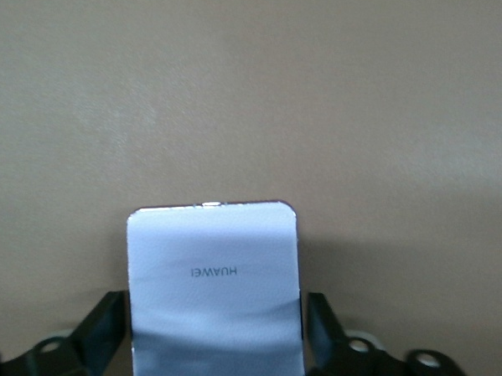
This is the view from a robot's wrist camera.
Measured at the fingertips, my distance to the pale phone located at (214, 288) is 3.8 centimeters.
